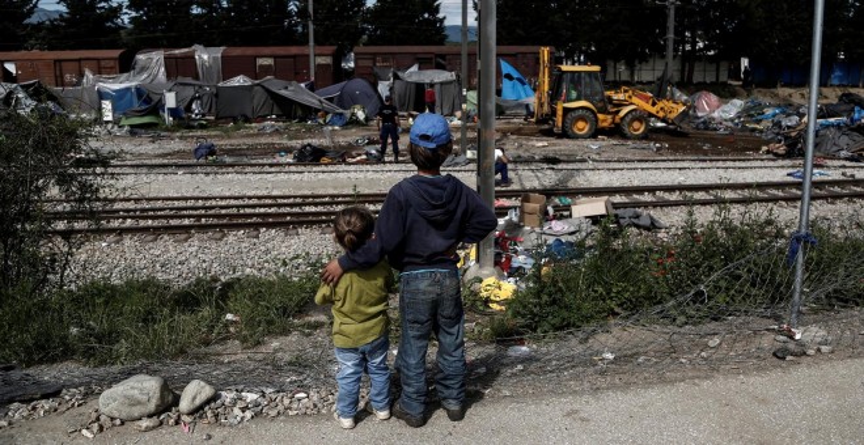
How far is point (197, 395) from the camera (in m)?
4.50
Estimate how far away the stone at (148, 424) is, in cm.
434.4
